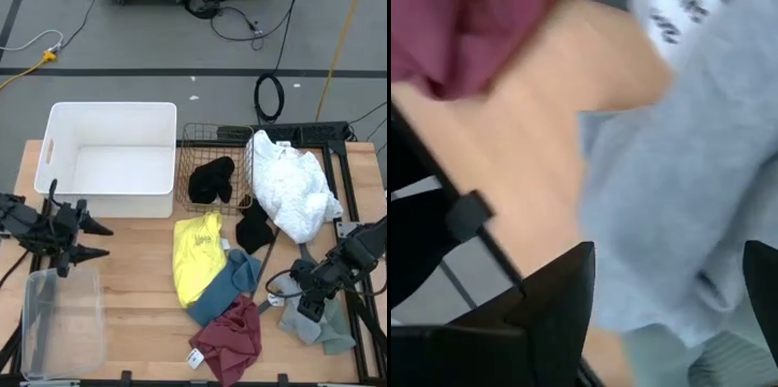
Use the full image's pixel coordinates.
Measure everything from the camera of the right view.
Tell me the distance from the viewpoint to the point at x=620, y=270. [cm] It's 14.6 cm away.
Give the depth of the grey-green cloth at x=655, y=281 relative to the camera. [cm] Roughly 14.1 cm from the viewpoint.
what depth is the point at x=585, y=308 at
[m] Its depth is about 0.092 m.
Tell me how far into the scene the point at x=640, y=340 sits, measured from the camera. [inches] It's 6.8 in away.
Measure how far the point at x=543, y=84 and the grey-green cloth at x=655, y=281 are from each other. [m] Just about 0.127 m.
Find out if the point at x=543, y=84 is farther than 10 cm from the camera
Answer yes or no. yes
